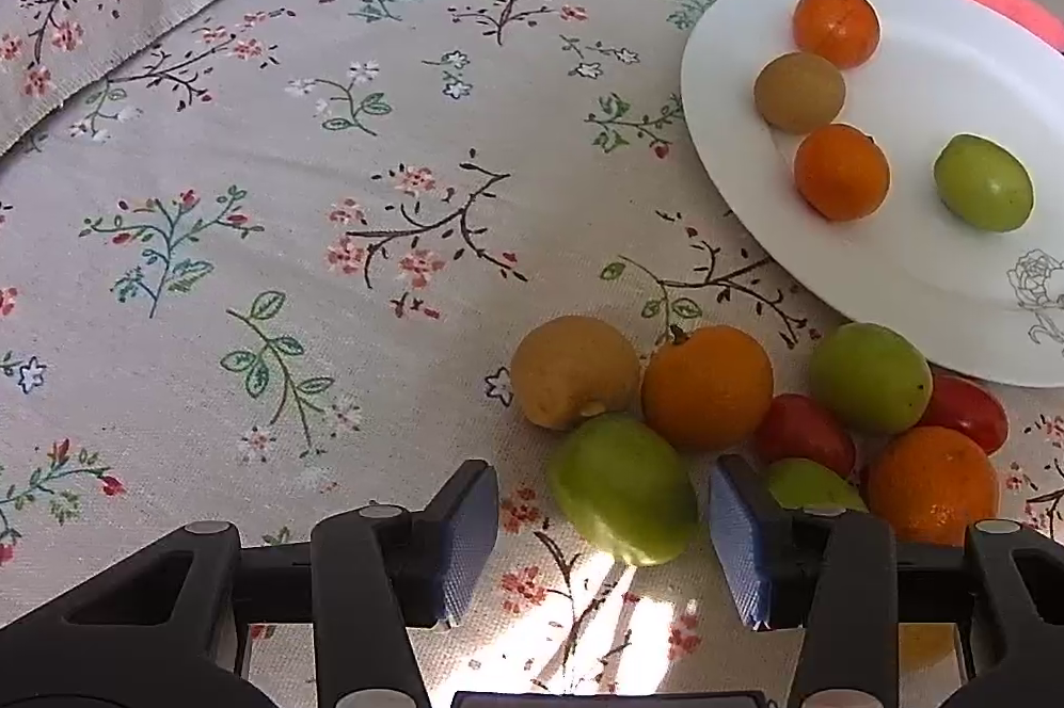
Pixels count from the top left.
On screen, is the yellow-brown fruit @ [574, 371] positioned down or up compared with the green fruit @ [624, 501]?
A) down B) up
B
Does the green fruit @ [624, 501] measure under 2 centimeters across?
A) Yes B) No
B
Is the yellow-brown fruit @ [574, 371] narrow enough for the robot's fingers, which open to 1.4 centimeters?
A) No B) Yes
A
